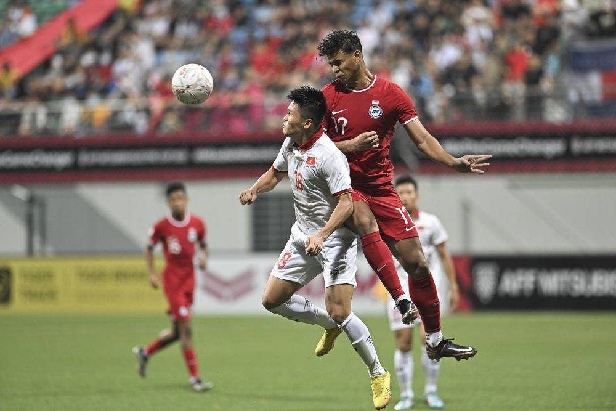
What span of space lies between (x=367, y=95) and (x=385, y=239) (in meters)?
1.23

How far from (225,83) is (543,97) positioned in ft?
29.3

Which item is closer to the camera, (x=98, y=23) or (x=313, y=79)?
(x=313, y=79)

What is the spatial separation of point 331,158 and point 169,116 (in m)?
29.6

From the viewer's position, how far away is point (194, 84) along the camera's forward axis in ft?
51.9

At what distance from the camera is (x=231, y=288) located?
41.8 m

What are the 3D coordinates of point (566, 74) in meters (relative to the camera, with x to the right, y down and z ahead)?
(5.60, -2.84, 39.37)

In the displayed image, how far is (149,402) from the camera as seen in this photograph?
1942 cm

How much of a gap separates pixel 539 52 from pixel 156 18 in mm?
13772

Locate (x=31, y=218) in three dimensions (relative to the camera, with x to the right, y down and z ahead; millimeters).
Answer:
(-7063, 330, 46344)

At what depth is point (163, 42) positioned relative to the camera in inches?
1917

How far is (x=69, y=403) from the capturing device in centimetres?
1931

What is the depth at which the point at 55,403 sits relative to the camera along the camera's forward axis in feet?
63.5

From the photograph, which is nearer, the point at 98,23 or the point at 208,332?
the point at 208,332

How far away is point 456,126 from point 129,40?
11.3 metres

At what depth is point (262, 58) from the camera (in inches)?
1788

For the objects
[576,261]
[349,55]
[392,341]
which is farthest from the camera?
[576,261]

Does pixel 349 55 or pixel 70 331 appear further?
pixel 70 331

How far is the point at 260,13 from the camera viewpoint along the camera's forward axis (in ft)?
162

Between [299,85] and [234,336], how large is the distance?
27.4 feet

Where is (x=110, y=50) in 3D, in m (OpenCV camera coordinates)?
(-5.39, -4.23, 49.56)

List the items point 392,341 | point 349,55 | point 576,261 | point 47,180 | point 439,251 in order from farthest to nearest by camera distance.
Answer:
point 47,180
point 576,261
point 392,341
point 439,251
point 349,55

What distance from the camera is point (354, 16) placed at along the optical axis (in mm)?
46937
